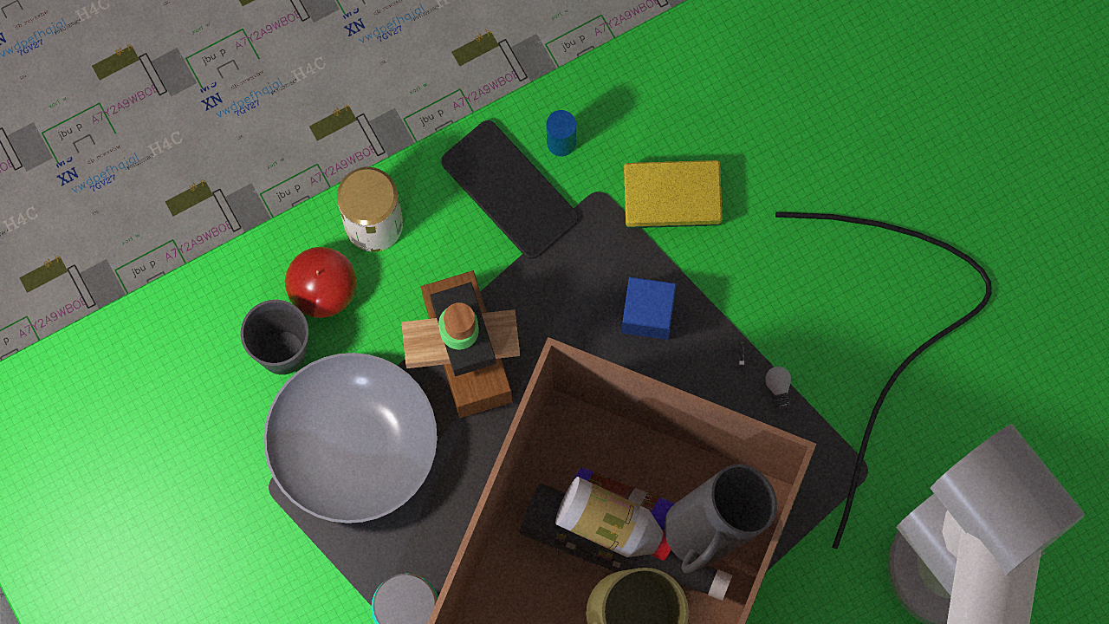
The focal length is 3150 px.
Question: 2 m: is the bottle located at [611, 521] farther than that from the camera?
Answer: Yes.

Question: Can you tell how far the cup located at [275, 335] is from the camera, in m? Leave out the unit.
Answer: 3.51

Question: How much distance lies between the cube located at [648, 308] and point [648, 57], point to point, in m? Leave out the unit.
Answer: 0.31

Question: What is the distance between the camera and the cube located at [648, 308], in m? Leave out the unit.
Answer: 3.46

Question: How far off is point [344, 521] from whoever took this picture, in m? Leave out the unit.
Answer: 3.41

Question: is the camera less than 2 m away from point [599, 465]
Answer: No.

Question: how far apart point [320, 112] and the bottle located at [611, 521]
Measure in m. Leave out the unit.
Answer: 1.25

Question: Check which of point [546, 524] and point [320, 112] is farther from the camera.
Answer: point [320, 112]

